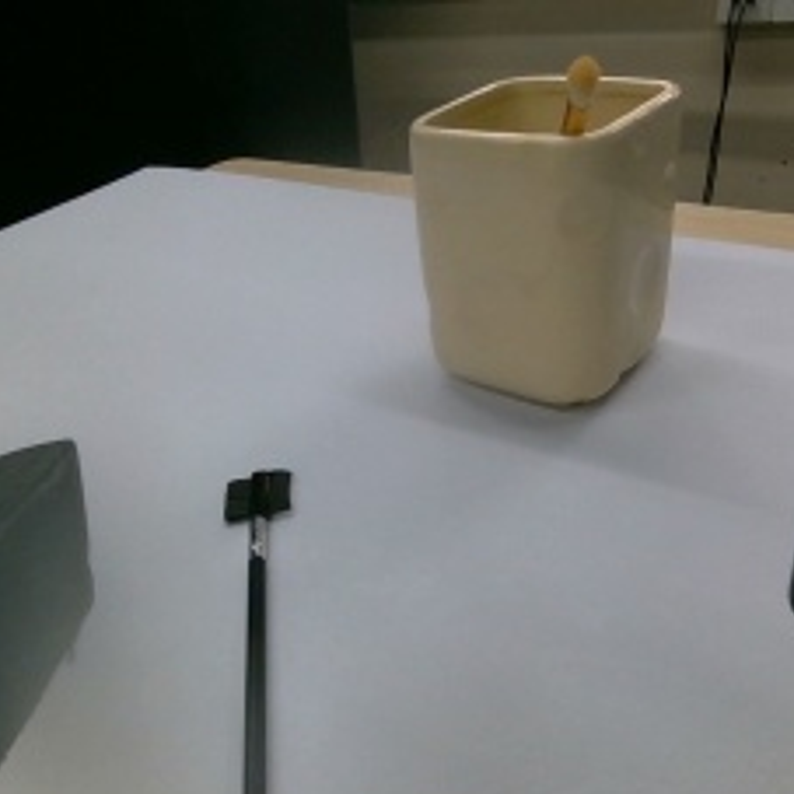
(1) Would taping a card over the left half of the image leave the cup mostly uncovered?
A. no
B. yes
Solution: B.
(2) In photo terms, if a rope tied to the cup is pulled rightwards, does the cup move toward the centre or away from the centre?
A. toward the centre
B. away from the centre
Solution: B.
